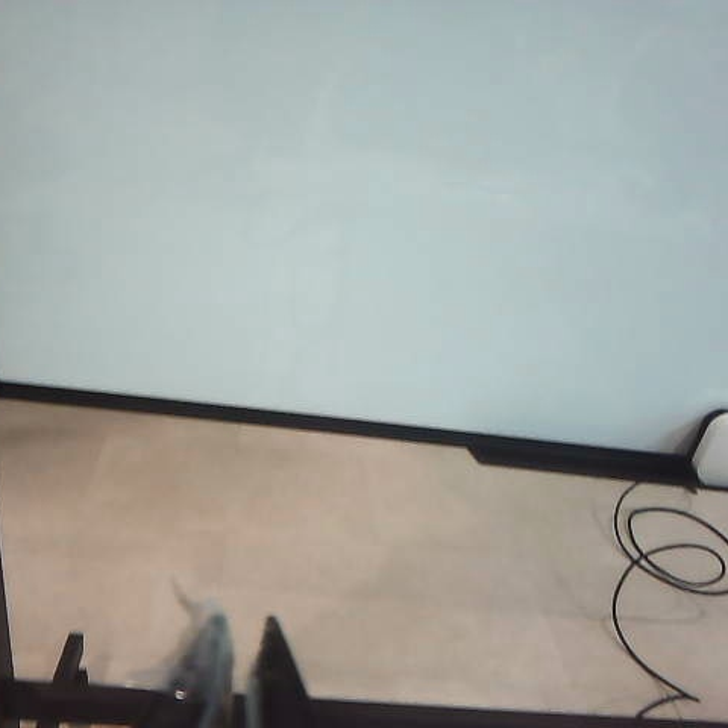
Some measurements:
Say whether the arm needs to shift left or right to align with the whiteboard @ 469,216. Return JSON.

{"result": "right"}

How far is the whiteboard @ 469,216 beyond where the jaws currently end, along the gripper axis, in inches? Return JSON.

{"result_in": 15.4}

